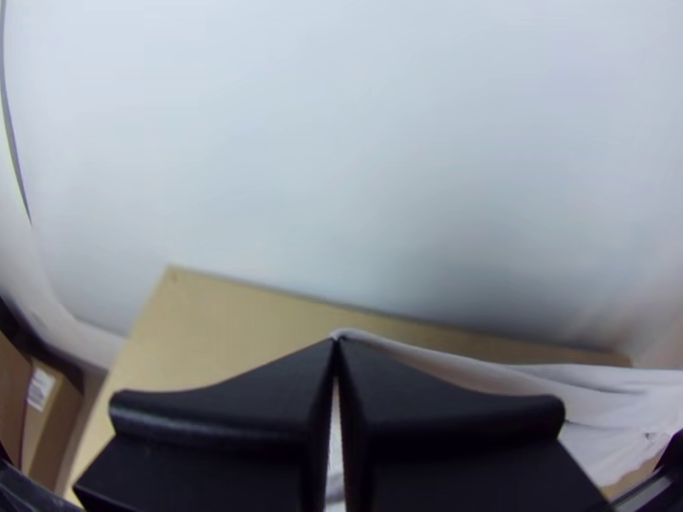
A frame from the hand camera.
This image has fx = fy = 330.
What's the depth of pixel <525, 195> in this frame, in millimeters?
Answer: 425 millimeters
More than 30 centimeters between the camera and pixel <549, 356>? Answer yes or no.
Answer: yes
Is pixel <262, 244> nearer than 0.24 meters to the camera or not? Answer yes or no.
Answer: no
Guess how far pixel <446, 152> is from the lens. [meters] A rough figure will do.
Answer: 0.39 meters
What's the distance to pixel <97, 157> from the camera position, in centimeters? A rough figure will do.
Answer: 40 centimeters
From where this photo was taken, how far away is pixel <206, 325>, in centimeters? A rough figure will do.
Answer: 47 centimeters
